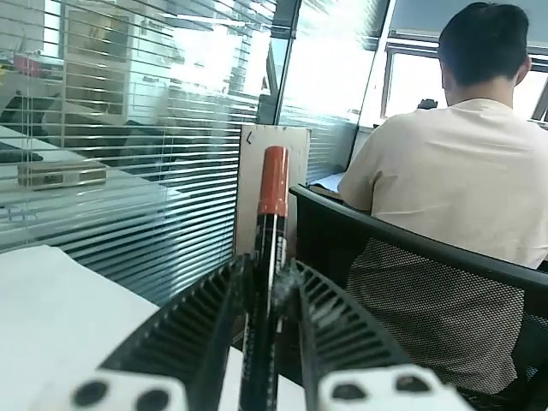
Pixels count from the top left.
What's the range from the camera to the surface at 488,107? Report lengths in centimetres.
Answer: roughly 75.5 centimetres
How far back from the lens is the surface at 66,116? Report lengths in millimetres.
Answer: roughly 714 millimetres
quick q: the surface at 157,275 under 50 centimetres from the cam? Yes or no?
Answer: no
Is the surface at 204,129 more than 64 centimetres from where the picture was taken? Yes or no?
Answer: yes
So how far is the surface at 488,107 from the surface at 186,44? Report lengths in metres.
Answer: roughly 0.653 metres
